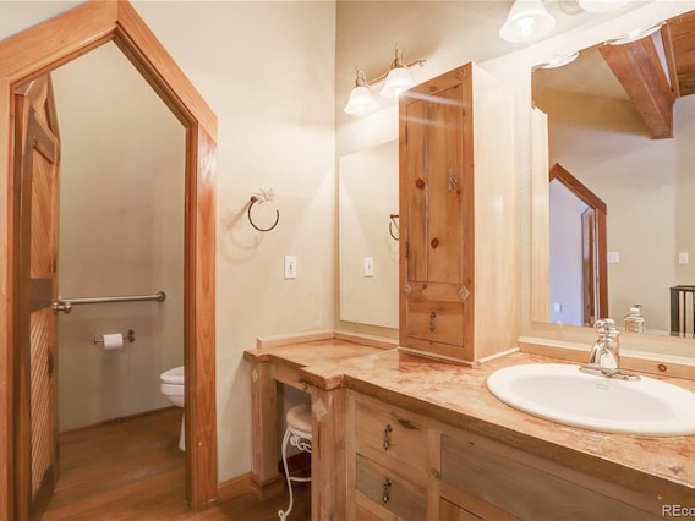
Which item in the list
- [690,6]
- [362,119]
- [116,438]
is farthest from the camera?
[116,438]

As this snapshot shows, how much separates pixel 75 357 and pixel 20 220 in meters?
1.66

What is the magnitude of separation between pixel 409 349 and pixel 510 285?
47 centimetres

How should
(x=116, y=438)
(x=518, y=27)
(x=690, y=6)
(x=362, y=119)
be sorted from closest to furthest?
(x=690, y=6) < (x=518, y=27) < (x=362, y=119) < (x=116, y=438)

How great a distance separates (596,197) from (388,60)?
125 centimetres

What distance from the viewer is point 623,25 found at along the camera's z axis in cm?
123

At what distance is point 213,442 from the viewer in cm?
181

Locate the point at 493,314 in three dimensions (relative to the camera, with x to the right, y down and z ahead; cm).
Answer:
(53, 20, 136)

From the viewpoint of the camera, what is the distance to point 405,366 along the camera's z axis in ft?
4.40

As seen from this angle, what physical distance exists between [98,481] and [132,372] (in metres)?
0.97

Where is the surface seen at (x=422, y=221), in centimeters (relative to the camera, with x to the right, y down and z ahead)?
(30, -15, 147)

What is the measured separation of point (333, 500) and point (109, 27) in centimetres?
196

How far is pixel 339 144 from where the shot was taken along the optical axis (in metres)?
2.27

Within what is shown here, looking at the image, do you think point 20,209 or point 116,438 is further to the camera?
point 116,438

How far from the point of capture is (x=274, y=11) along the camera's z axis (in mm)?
2044

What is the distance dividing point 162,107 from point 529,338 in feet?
10.2

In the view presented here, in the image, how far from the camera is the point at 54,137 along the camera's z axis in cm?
196

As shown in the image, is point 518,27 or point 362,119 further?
point 362,119

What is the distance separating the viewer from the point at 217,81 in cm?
186

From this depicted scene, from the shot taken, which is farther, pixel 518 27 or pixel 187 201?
pixel 187 201

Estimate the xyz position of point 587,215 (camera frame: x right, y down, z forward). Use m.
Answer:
(0.86, -0.16, 1.34)

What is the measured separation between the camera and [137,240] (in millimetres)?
2929

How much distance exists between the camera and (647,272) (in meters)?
1.20
